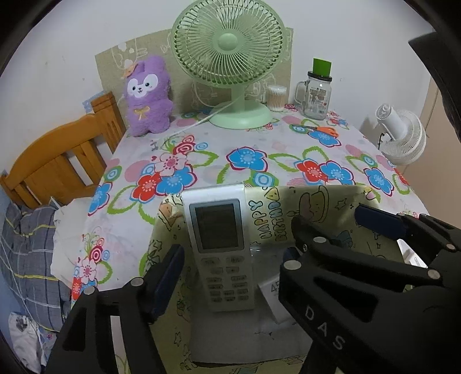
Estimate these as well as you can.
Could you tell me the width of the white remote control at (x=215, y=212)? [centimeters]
Approximately 4.2 centimeters

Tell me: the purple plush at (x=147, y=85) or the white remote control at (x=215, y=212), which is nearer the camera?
The white remote control

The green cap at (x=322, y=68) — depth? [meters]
Approximately 0.325 meters

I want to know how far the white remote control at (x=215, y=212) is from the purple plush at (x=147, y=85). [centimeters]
Approximately 41.9 centimeters

